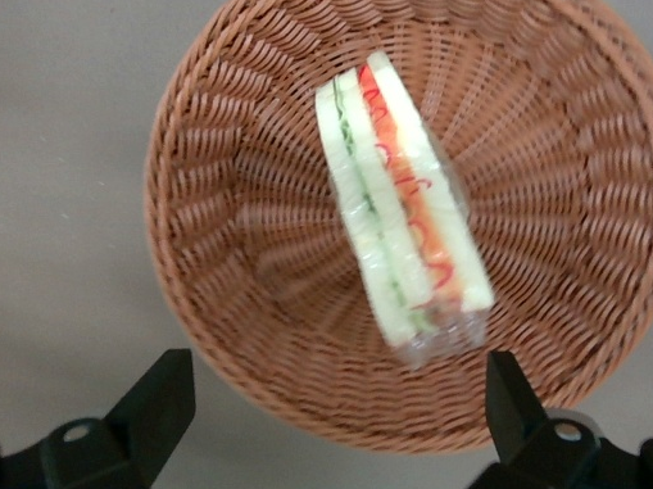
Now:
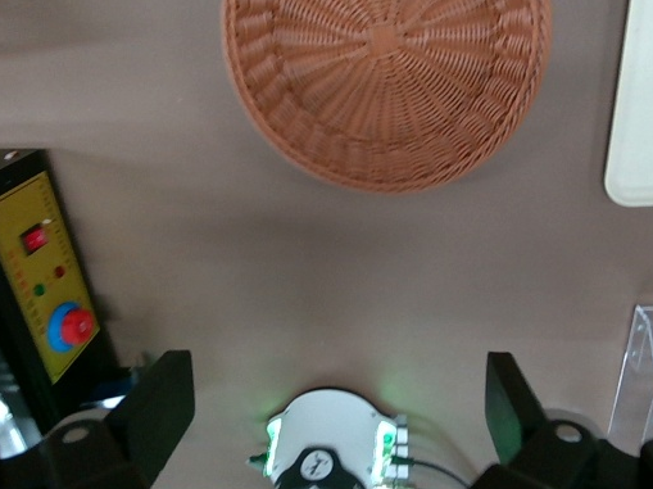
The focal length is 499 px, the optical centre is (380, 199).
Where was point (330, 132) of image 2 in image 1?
[287, 323]
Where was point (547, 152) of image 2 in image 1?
[603, 417]
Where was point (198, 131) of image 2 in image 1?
[80, 269]
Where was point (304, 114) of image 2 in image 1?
[252, 289]
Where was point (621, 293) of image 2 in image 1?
out of view
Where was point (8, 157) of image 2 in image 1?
out of view
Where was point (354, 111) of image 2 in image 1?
[333, 300]
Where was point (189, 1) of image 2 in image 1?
[119, 79]
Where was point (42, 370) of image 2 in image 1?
out of view
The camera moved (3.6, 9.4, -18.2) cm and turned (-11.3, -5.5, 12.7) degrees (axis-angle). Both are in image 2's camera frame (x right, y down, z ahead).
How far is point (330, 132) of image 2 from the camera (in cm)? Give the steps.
Match in image 1: (287, 323)
Lens distortion: small
With the camera's turn undone = (287, 323) rotated by (11.3, 5.5, -12.7) degrees = (355, 233)
Shift in y = 233 - 132 = 101 px
Pixels from centre = 233 - 199 = 34 px
Depth = (focal length * move down - pixels from centre * move ahead) / shift = (499 * 9.4 - 34 * (-18.2)) / 101 = (4690.6 - (-618.8)) / 101 = 5309.4 / 101 = 52.6 cm
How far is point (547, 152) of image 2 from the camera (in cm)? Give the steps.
Match in image 1: (603, 417)
Lens distortion: small
With the camera's turn undone = (603, 417) rotated by (11.3, 5.5, -12.7) degrees = (681, 259)
Shift in x = 681 - 547 = 134 px
Pixels from centre = 681 - 380 = 301 px
Depth = (focal length * move right - pixels from centre * move ahead) / shift = (499 * 3.6 - 301 * (-18.2)) / 134 = (1796.4 - (-5478.2)) / 134 = 7274.6 / 134 = 54.3 cm
